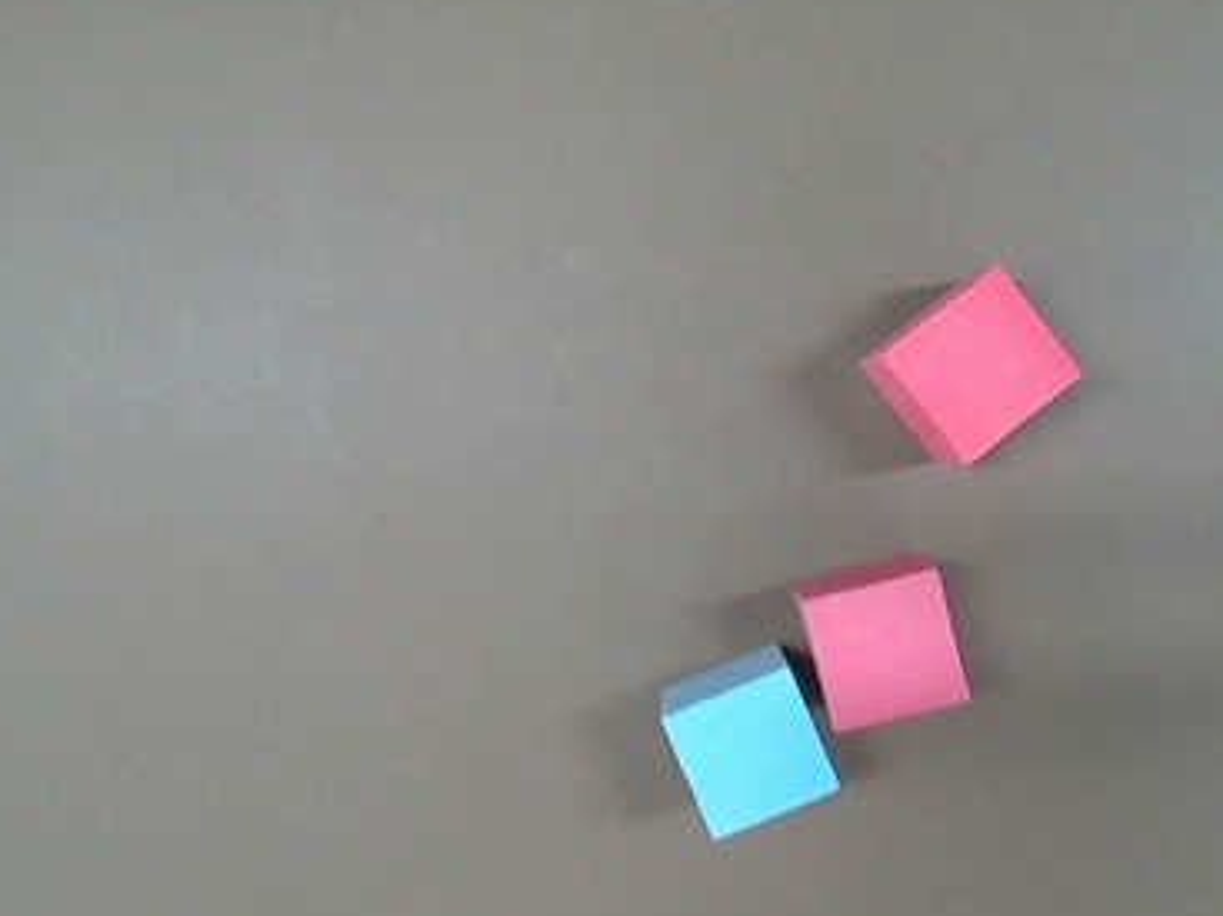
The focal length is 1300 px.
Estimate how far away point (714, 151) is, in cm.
59.3
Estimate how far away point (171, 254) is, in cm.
60.1
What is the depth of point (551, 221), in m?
0.597
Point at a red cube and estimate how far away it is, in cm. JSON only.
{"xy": [884, 644], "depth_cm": 55.3}
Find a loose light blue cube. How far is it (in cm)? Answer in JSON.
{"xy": [751, 744], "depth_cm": 55.7}
